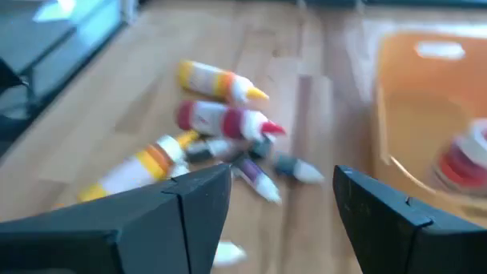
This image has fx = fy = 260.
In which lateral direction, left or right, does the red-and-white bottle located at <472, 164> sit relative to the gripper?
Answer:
right
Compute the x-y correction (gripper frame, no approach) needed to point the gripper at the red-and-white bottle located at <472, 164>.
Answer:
right: 133 mm, down: 27 mm
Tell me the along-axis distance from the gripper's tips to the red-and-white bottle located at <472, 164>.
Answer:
59 mm
